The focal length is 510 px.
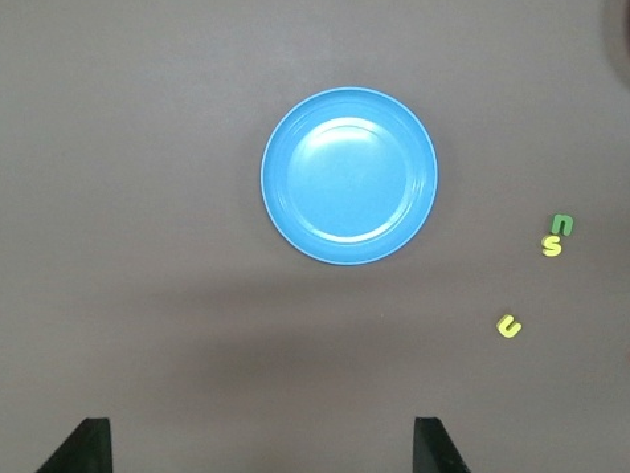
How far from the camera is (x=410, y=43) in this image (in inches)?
22.78

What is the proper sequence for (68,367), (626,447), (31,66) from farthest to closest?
(626,447) → (68,367) → (31,66)

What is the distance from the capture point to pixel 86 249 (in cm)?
59.8

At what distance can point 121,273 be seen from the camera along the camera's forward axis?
604mm

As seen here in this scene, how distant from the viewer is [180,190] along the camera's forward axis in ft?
1.94

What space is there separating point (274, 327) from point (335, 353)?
0.08 m

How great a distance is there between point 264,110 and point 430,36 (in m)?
0.20

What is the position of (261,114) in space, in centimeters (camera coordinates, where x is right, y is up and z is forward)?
(-6.2, 13.9, 58.4)

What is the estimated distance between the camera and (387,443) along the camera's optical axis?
2.142ft

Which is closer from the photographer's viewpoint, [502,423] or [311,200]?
[311,200]

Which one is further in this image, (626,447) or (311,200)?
(626,447)

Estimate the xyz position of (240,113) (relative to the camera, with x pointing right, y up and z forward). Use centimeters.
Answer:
(-8.6, 14.0, 58.2)

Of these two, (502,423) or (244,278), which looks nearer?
(244,278)

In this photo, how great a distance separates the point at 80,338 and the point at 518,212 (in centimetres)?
54.9

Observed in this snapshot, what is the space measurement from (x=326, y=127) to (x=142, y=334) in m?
0.33

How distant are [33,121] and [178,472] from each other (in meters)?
0.46

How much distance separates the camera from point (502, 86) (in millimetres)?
591

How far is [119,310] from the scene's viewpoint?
0.61 meters

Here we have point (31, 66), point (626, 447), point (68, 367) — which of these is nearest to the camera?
point (31, 66)

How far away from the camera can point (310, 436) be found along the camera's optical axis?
647 millimetres

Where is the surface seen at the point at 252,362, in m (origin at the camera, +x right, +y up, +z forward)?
(-0.078, -0.155, 0.629)

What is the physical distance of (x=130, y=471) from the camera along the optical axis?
2.112 ft

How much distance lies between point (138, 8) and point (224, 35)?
9.9 cm
